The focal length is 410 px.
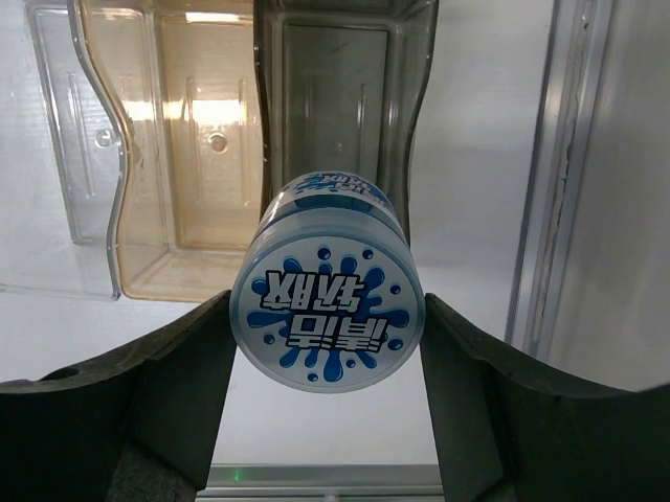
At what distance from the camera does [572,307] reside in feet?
0.994

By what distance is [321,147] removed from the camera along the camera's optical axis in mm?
263

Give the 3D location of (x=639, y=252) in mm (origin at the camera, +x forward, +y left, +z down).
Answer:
(245, -178, 3)

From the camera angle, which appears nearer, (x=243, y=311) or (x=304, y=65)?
(x=243, y=311)

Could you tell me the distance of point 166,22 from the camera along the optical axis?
0.238 meters

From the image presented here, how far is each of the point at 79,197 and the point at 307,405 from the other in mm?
231

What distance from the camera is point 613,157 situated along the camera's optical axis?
0.848 ft

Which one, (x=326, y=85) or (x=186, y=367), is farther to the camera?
(x=326, y=85)

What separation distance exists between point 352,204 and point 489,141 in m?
0.167

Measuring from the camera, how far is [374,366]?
13.0 centimetres

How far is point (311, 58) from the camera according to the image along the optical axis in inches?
9.61

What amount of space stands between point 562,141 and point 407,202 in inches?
4.69

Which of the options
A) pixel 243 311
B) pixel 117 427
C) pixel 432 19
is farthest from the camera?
pixel 432 19

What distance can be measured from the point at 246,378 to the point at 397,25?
274mm

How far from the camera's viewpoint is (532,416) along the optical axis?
0.057 metres

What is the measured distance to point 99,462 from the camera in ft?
0.217

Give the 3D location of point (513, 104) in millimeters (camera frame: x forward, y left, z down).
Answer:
(254, -105, -90)

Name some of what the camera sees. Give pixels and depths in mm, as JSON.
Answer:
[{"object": "round blue-white roll", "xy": [328, 314], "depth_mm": 122}]
